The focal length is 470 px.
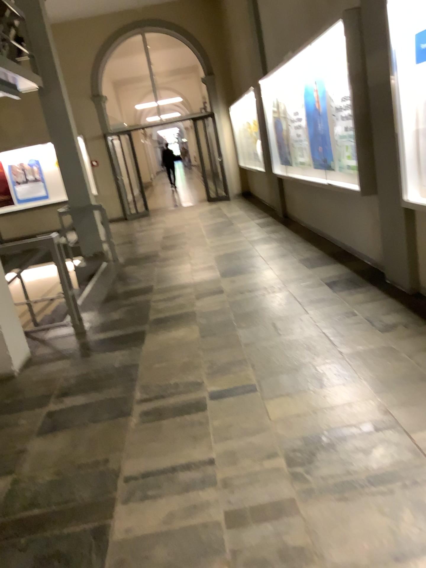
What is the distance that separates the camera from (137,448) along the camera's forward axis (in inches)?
96.3

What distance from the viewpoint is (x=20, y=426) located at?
2.92 m

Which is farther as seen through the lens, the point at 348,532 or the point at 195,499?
the point at 195,499

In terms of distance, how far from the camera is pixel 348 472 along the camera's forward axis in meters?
2.00

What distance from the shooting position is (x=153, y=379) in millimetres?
3184

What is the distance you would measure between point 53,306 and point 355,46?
12.0 feet

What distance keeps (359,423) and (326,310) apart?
5.15 ft

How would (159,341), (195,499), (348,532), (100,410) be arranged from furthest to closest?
(159,341), (100,410), (195,499), (348,532)

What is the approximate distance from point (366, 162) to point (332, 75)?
1.09 meters

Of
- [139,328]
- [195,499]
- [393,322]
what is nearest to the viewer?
[195,499]

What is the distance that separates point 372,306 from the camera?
3.72m

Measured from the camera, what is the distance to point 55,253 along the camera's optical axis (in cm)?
455

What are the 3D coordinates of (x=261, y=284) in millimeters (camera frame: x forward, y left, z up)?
(4746, -481, -17)

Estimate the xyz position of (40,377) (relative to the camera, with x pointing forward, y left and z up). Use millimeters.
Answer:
(3574, 1312, -716)

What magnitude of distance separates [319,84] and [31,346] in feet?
12.4

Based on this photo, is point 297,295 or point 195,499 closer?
point 195,499

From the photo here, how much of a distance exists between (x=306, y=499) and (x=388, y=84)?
2.81m

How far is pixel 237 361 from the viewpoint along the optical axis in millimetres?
3217

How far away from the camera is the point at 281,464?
2.13 m

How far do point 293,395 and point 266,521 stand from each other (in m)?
0.93

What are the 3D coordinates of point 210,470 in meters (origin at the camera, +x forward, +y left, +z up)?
(2.17, 0.01, -0.86)

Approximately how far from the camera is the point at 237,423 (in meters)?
2.50

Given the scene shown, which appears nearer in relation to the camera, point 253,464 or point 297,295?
point 253,464
